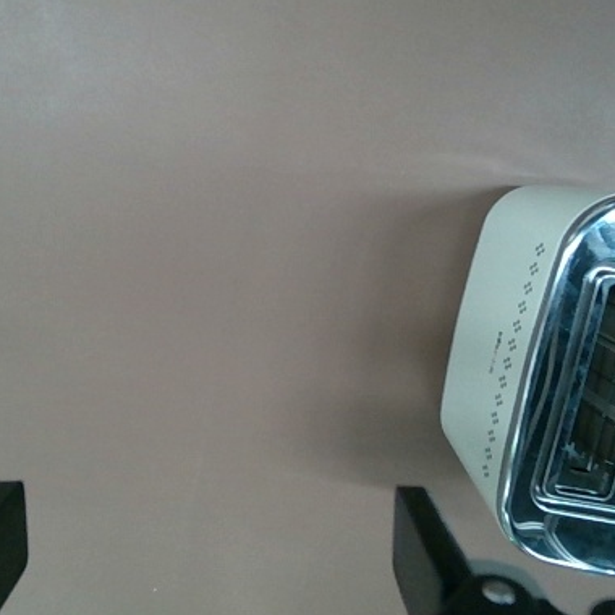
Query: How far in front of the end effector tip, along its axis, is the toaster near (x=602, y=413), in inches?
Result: About 9.8 inches
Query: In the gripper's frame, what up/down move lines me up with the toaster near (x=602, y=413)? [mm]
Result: Down by 66 millimetres
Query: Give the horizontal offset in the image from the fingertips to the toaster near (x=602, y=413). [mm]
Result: Right by 247 millimetres
